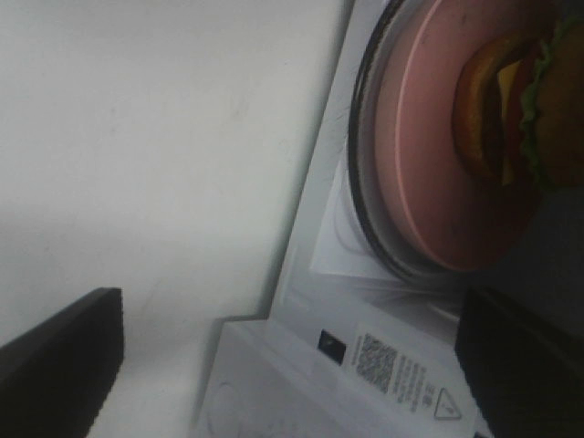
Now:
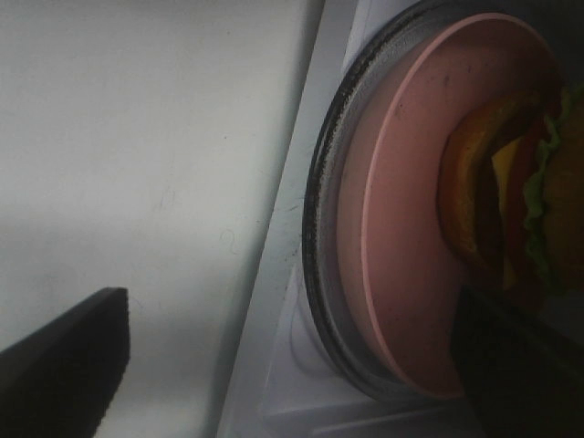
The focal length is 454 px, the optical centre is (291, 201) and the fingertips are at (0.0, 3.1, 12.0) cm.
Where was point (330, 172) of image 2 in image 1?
[370, 86]
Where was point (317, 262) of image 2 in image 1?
[357, 157]
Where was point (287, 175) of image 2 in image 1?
[335, 92]
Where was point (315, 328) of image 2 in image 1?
[354, 213]
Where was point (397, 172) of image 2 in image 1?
[421, 94]
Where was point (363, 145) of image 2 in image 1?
[398, 61]
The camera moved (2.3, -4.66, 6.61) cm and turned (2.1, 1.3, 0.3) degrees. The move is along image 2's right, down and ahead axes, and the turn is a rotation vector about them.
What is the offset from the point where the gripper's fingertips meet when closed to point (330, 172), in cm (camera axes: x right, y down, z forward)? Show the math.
In image 1: (370, 86)
Lens distortion: small
Without the rotation = (370, 86) rotated by (-2.1, -1.3, -0.3) degrees = (358, 104)
Parallax in y = 104 - 172 = -68 px
Pixels from centre = 104 - 201 = -97 px
Depth = (focal length * move down - pixels from centre * move ahead) / parallax = (454 * (-4.66) - (-97) * 6.61) / (-68) = (-2115.64 - (-641.17)) / (-68) = -1474.47 / (-68) = 21.7 cm
Right of the camera = (x - centre x) * depth / focal length = (330 - 291) * 21.7 / 454 = 1.9 cm
Down from the camera = (y - centre y) * depth / focal length = (172 - 201) * 21.7 / 454 = -1.4 cm
From the fingertips = (right, down, depth) - fingertips = (1.9, -1.4, 21.7) - (0.0, 3.1, 12.0) = (1.9, -4.5, 9.7) cm
Between the fingers? no
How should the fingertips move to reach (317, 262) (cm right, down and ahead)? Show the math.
In image 1: (357, 157)
Lens distortion: small
Without the rotation = (357, 157) rotated by (-2.1, -1.3, -0.3) degrees = (346, 174)
Parallax in y = 174 - 262 = -88 px
Pixels from centre = 174 - 201 = -27 px
Depth = (focal length * move down - pixels from centre * move ahead) / parallax = (454 * (-4.66) - (-27) * 6.61) / (-88) = (-2115.64 - (-178.47)) / (-88) = -1937.17 / (-88) = 22.0 cm
Right of the camera = (x - centre x) * depth / focal length = (317 - 291) * 22.0 / 454 = 1.3 cm
Down from the camera = (y - centre y) * depth / focal length = (262 - 201) * 22.0 / 454 = 3.0 cm
From the fingertips = (right, down, depth) - fingertips = (1.3, 3.0, 22.0) - (0.0, 3.1, 12.0) = (1.3, -0.1, 10.0) cm
Between the fingers? no
